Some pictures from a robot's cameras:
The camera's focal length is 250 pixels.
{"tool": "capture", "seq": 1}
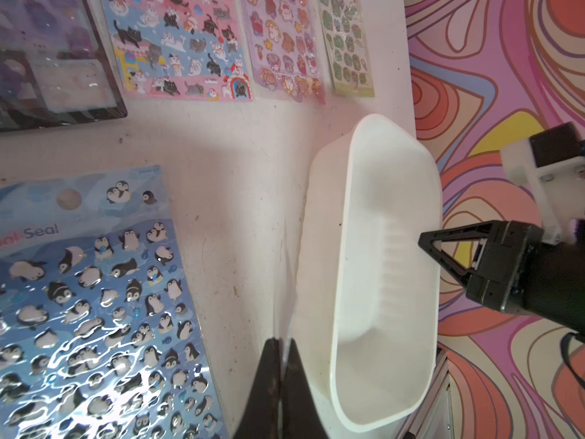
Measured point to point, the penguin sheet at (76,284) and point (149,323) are 4.5 cm apart.
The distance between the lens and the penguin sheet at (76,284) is 12.1 cm.
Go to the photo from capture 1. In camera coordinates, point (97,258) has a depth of 12.8 cm.
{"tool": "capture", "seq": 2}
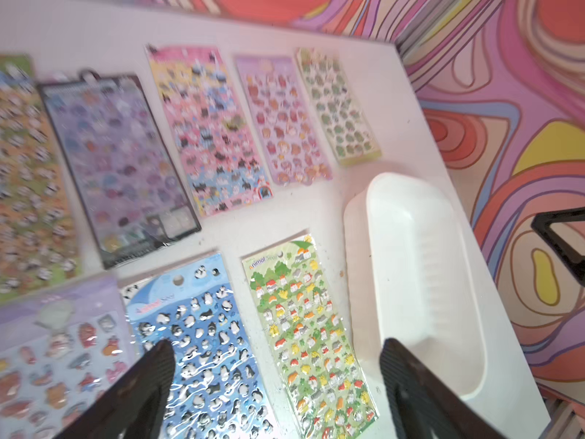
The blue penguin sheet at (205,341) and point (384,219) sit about 29.7 cm from each other.
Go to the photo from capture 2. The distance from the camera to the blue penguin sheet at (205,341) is 23.9 cm.
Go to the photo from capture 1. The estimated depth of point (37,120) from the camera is 11.0 cm.
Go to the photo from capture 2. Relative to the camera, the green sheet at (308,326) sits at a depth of 29.2 cm.
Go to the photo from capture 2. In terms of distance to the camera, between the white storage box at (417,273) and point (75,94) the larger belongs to the white storage box at (417,273).
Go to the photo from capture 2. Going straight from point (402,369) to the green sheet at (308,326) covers 22.1 cm.
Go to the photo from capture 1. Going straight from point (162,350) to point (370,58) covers 39.9 cm.
